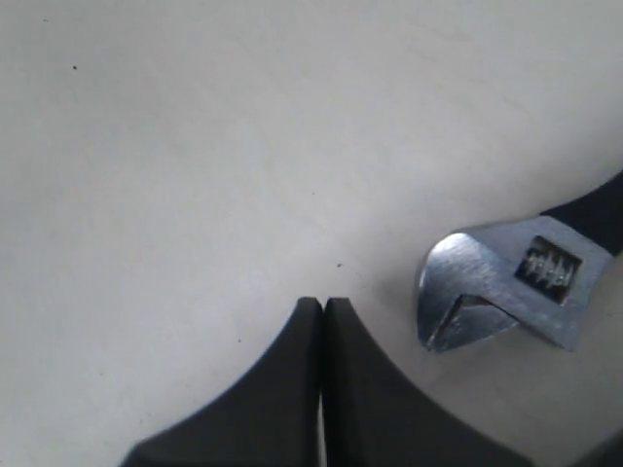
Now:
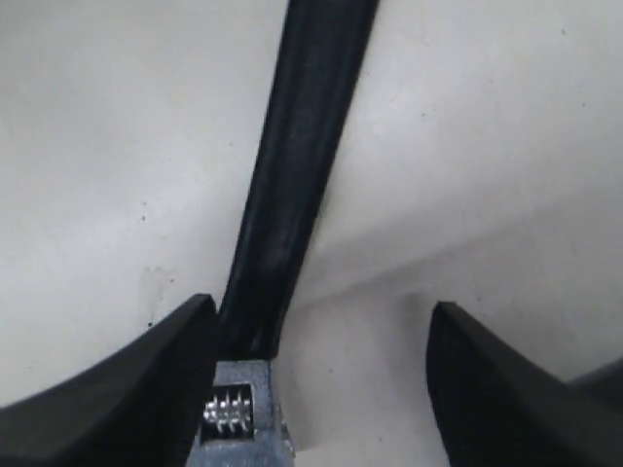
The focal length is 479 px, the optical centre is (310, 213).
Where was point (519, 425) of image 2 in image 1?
on the gripper
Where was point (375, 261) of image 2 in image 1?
out of view
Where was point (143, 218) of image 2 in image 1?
out of view
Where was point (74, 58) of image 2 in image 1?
out of view
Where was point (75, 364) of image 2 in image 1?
out of view
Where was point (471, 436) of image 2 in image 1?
on the gripper
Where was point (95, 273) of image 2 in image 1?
out of view
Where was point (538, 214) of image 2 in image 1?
out of view
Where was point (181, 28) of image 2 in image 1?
out of view
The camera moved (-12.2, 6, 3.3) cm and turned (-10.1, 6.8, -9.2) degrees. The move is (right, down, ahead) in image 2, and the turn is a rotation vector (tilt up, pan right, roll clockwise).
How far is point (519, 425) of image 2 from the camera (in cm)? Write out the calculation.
Match in image 1: it moves with the camera, so can't triangulate
Depth by eye ≈ 7.2 cm
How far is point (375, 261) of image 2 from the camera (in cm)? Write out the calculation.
Match in image 1: out of view, so can't triangulate
Depth by eye ≈ 14.5 cm
